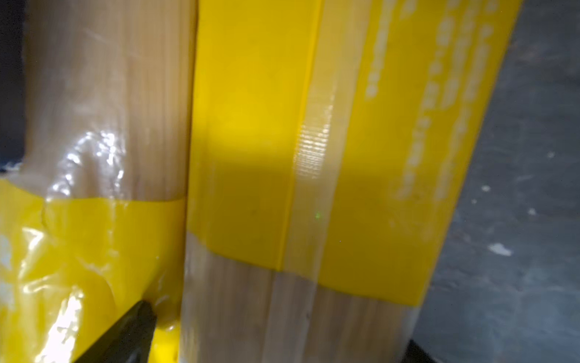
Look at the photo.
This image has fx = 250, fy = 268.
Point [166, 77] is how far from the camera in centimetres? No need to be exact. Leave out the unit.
6
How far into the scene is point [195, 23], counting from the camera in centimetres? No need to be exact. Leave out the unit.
6
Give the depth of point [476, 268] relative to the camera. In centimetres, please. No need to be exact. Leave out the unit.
9
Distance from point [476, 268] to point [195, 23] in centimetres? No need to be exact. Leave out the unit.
11
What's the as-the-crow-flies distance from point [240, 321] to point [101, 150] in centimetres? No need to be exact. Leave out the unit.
6
